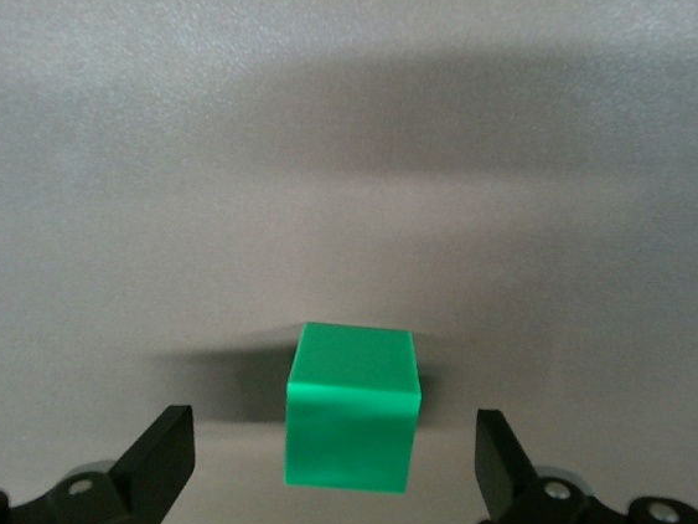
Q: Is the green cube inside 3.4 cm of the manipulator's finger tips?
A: No.
